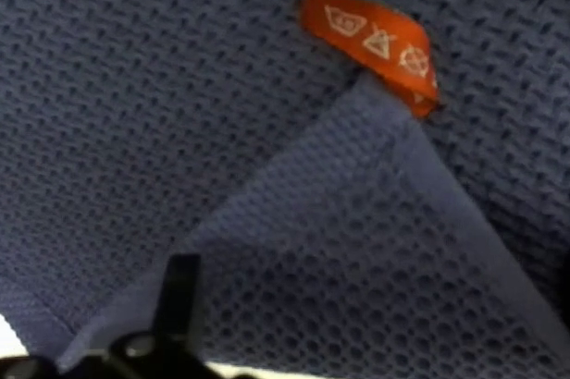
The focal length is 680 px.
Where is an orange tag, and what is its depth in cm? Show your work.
Location: (368, 30)
Edge pixels: (360, 62), (399, 13)
Size in the image = √((399 - 360)² + (62 - 13)²) = 63 px
True size ≈ 1.3 cm
Depth = focal length · true size / size in the image = 680 · 1.3 / 63 = 14.0 cm
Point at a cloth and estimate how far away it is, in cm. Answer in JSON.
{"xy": [3, 58], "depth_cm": 18.8}
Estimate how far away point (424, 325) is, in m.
0.166
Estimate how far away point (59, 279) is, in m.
0.232
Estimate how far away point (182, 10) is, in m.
0.161
